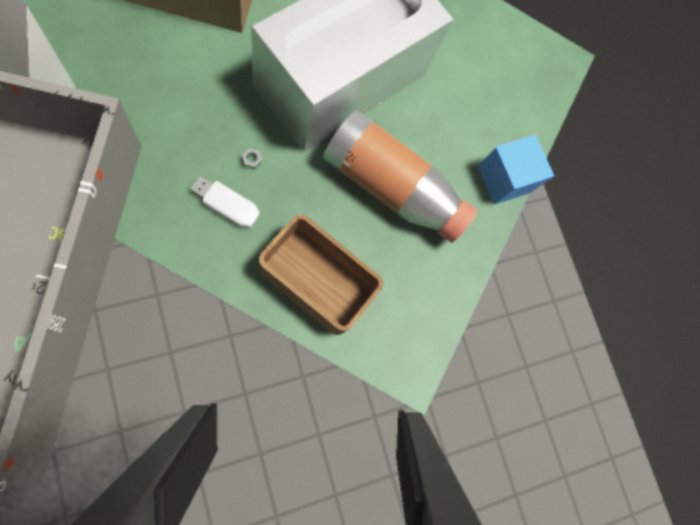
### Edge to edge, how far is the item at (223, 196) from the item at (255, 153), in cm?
2.2 centimetres

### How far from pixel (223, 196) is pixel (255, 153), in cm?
4.2 centimetres

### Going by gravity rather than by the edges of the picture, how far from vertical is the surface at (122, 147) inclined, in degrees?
0°

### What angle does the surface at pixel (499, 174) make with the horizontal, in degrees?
89°

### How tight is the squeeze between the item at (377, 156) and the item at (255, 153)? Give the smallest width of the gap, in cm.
4.5 centimetres

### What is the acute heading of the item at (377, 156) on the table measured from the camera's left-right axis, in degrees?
36°

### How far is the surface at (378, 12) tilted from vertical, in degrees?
90°

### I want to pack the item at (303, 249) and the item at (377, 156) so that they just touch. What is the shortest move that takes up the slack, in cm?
4.7 centimetres

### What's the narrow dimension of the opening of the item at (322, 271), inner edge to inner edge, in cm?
4.0 centimetres

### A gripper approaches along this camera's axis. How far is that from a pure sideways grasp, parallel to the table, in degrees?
73°

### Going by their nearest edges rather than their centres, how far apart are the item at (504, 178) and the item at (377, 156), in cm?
3.0 centimetres

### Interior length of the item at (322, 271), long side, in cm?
7.1 centimetres

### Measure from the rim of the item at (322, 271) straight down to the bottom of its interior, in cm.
2.7 centimetres

